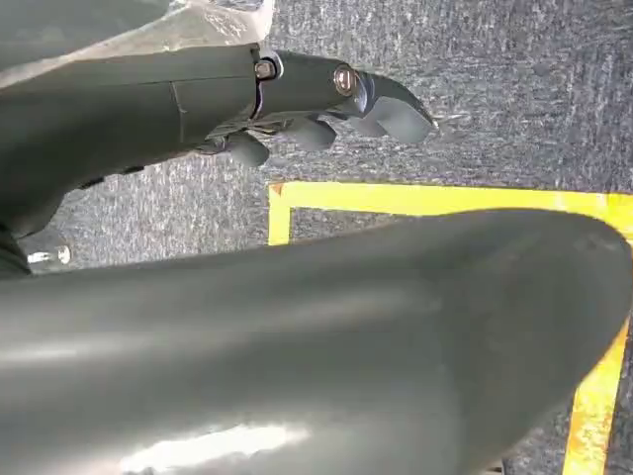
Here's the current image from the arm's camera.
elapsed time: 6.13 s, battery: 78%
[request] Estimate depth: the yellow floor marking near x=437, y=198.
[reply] 592 mm.
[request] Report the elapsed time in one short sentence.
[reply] The elapsed time is 6.13 s.
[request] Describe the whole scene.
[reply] A dark robotic hand with jointed fingers reaches in from the left, and a large, smooth, dark rounded part fills much of the lower view. Beneath them is a speckled grey carpet-like surface marked with strips of yellow tape that form a corner. A piece of clear plastic-like material shows at the top left.
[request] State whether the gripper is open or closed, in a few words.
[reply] It looks open.
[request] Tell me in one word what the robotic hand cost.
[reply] Unknown
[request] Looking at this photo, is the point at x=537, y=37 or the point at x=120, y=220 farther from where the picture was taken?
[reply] The point at x=120, y=220.
